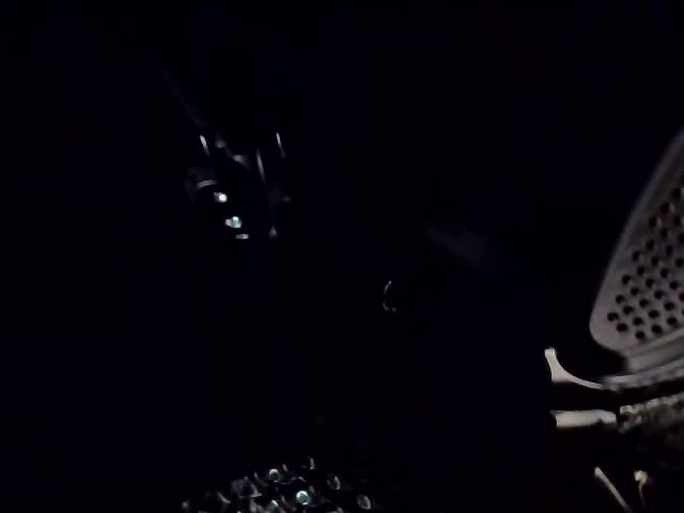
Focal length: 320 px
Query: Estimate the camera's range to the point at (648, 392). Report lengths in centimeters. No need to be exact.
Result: 26
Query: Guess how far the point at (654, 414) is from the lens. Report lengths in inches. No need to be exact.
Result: 12
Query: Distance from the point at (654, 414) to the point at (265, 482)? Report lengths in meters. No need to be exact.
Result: 0.35
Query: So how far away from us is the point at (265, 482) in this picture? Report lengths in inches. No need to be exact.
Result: 7
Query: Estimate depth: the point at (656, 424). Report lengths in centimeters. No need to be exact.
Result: 29
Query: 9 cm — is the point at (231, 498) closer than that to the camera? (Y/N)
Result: N
